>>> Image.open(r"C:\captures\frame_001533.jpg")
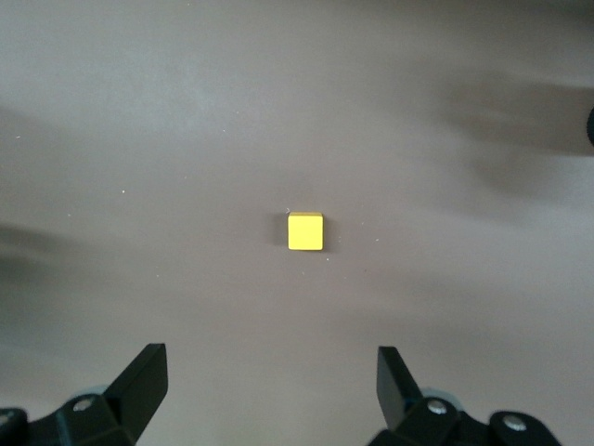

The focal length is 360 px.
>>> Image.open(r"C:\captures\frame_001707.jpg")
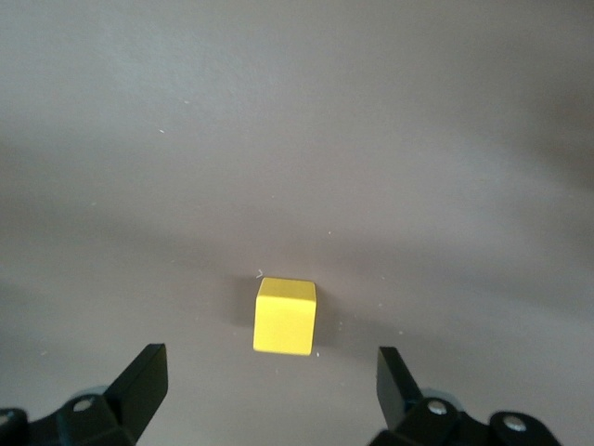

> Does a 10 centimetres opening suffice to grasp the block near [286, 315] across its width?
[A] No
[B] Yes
B
